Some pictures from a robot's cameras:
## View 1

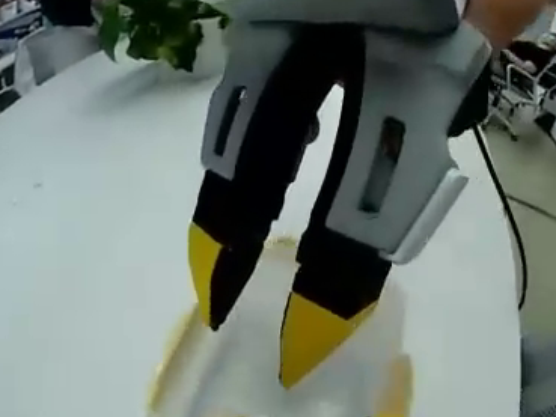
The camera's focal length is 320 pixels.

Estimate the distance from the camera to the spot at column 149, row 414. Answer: Approximately 17.7 centimeters.
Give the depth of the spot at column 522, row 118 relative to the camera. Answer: Approximately 246.6 centimeters.
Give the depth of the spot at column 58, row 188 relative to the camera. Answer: Approximately 36.2 centimeters.
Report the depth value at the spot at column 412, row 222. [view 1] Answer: Approximately 7.6 centimeters.
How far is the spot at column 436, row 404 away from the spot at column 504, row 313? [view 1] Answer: Approximately 12.3 centimeters.
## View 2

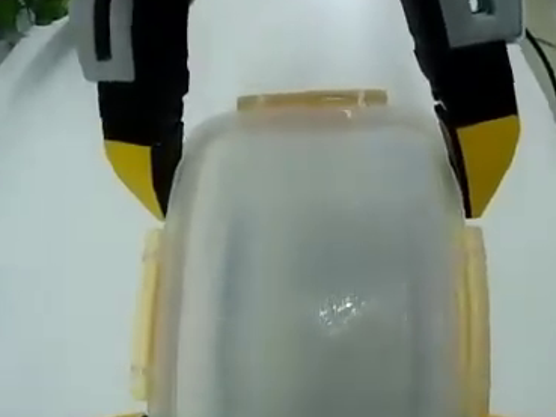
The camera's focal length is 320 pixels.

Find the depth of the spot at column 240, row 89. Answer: Approximately 25.0 centimeters.
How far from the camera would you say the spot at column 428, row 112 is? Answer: Approximately 20.5 centimeters.
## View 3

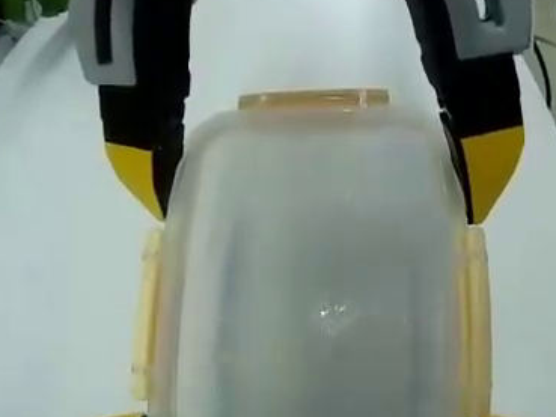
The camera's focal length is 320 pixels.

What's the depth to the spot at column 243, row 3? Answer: Approximately 32.6 centimeters.
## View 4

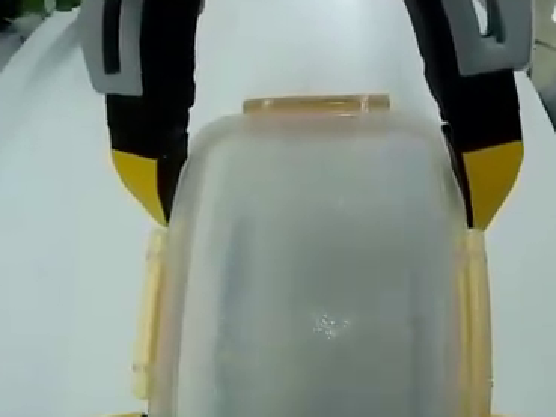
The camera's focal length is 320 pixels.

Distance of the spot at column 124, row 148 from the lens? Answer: Approximately 11.0 centimeters.
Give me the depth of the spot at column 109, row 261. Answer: Approximately 21.0 centimeters.
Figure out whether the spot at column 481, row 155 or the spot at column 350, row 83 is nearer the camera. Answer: The spot at column 481, row 155.
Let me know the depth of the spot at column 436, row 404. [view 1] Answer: Approximately 18.0 centimeters.
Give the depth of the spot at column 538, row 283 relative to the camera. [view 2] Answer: Approximately 13.8 centimeters.
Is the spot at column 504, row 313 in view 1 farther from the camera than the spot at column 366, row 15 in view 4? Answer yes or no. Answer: No.
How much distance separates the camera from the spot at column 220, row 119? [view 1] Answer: Approximately 12.0 centimeters.
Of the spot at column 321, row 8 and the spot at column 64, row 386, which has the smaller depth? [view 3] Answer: The spot at column 64, row 386.
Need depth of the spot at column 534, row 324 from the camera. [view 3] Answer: Approximately 12.8 centimeters.
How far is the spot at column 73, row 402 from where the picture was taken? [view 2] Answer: Approximately 16.8 centimeters.
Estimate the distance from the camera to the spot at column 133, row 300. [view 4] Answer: Approximately 19.2 centimeters.
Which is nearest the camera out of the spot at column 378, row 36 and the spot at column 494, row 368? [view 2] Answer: The spot at column 494, row 368.
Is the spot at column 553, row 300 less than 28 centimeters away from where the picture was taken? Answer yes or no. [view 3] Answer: Yes.
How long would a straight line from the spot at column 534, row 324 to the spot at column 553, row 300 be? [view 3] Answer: Approximately 2.2 centimeters.
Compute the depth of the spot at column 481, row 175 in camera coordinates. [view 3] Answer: Approximately 8.8 centimeters.
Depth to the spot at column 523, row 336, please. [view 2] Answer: Approximately 12.8 centimeters.
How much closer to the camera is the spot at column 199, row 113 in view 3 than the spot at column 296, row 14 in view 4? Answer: 6.5 centimeters.
